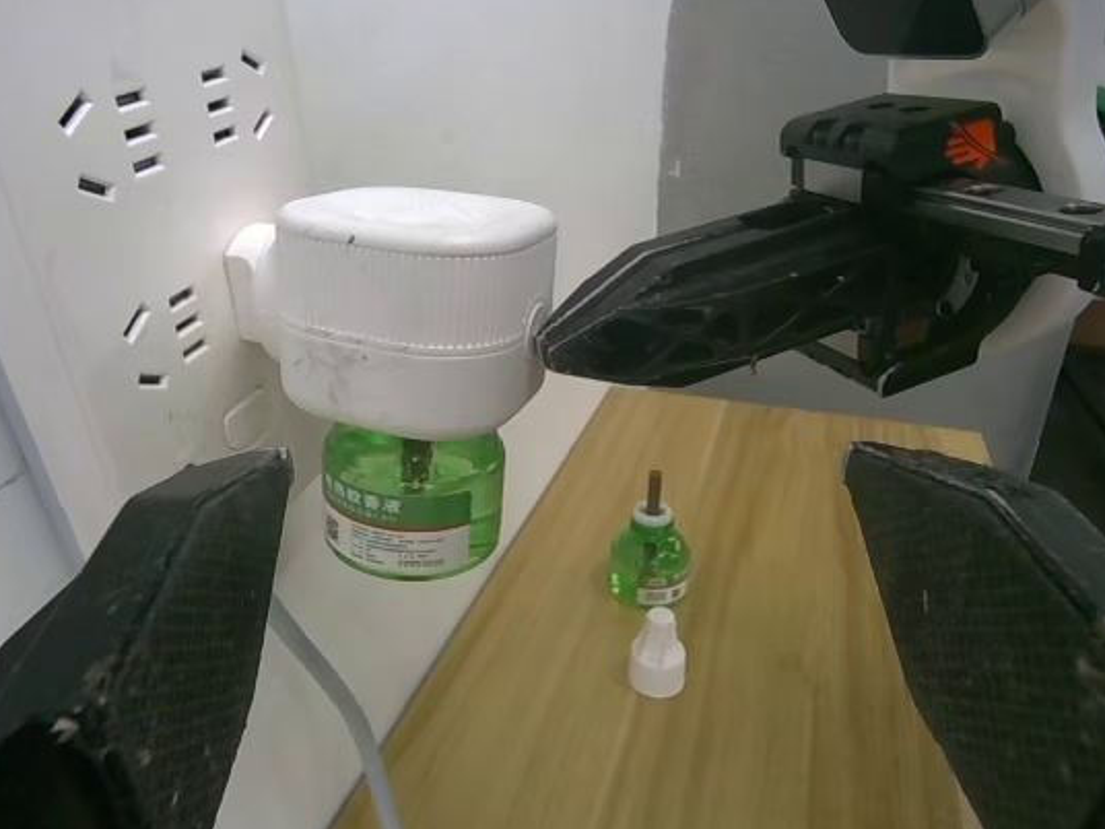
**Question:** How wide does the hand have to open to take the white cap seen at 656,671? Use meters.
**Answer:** That'd be about 0.024 meters.

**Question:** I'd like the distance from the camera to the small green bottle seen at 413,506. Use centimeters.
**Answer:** Depth: 16.3 centimeters.

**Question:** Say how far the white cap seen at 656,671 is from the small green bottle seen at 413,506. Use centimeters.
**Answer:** Around 23.9 centimeters.

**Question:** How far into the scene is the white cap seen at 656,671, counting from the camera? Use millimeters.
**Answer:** Estimated at 364 millimeters.

